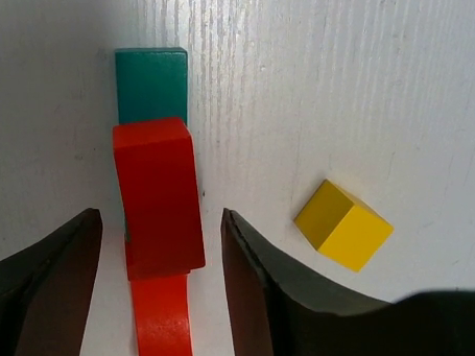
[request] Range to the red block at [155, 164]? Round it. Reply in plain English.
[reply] The red block at [155, 164] sits 0.13 metres from the camera.
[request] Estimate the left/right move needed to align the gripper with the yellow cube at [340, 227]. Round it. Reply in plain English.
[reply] The sideways correction needed to align the end effector with the yellow cube at [340, 227] is 0.07 metres right.
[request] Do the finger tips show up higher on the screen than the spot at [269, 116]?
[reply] No.
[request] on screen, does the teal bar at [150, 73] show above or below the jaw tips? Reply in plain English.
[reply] In the photo, the teal bar at [150, 73] is above the jaw tips.
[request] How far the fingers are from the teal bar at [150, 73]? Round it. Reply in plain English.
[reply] The gap from the gripper tips to the teal bar at [150, 73] is around 0.05 metres.
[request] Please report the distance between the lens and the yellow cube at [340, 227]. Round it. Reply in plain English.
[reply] The camera sees the yellow cube at [340, 227] at a depth of 0.17 metres.
